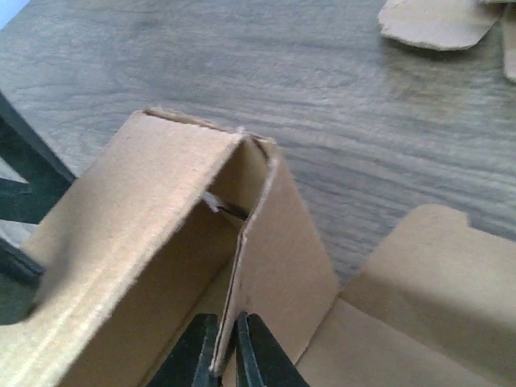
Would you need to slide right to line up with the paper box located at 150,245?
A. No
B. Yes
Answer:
A
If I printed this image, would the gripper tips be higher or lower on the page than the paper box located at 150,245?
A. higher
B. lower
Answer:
B
